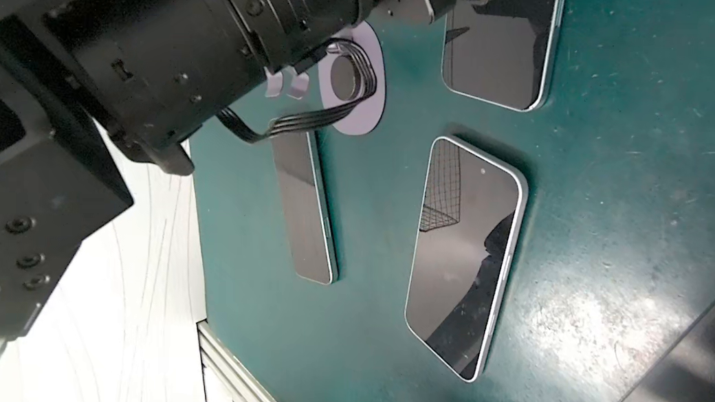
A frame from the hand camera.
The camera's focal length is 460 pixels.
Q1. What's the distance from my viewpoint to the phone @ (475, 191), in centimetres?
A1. 28.3

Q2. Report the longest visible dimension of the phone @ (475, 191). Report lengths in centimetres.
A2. 14.8

